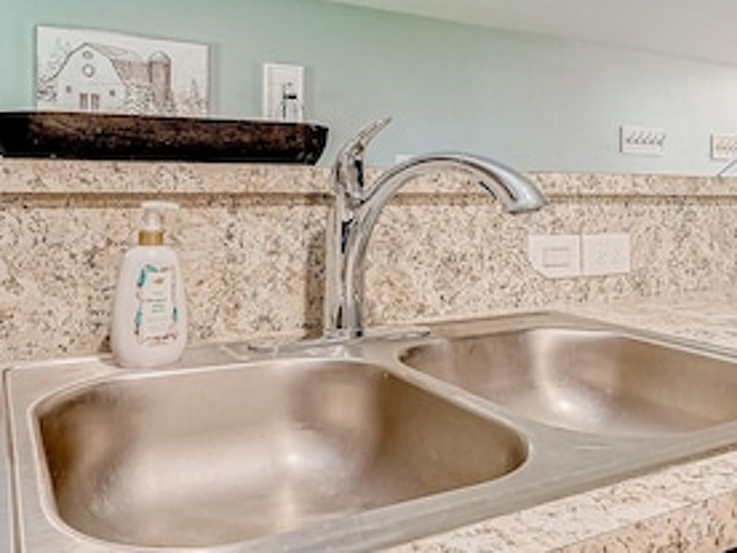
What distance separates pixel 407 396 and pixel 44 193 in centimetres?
45

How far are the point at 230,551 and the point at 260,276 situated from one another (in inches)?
21.4

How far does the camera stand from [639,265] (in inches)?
47.9

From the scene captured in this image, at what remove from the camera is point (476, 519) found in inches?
17.2

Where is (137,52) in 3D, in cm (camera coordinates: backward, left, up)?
(-357, 119, 117)

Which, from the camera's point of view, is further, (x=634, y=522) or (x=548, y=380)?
(x=548, y=380)

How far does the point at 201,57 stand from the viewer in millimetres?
3740

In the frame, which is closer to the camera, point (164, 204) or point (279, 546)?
point (279, 546)

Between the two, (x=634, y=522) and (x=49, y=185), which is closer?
(x=634, y=522)

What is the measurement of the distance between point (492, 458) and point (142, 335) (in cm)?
38

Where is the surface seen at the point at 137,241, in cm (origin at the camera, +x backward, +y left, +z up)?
(-81, 26, 4)

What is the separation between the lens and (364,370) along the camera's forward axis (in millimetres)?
819

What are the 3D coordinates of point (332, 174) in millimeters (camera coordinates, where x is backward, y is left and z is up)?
(-904, 46, 135)

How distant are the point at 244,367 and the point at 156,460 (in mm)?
125

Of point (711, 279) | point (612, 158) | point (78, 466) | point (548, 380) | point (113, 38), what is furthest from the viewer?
point (612, 158)

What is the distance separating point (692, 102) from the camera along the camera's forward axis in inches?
221

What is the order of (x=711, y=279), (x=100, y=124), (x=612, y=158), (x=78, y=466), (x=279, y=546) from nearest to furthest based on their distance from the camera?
(x=279, y=546)
(x=78, y=466)
(x=100, y=124)
(x=711, y=279)
(x=612, y=158)

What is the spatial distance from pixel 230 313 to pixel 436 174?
0.34m

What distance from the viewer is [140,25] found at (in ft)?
11.7

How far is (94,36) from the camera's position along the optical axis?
3.47 metres

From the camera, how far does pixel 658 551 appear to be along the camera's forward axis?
446 mm

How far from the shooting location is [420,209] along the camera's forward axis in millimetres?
1002

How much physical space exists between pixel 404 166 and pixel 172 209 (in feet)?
0.89
